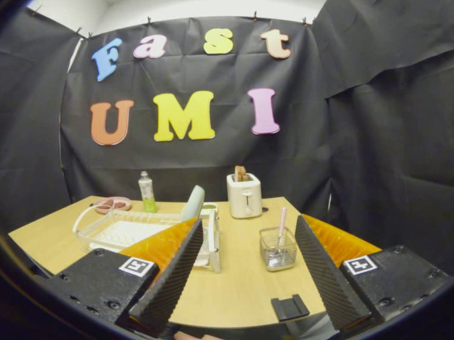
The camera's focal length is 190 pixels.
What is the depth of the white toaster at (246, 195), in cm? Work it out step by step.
Physical size ≈ 12.8 cm
Edges: (228, 197), (261, 194)
Apparent size = √((261 - 228)² + (197 - 194)²) = 33 px
Depth = focal length × physical size / apparent size = 190 × 12.8 / 33 = 73.7 cm
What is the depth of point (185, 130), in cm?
101.3
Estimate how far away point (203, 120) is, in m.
1.038
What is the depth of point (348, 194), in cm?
88.4
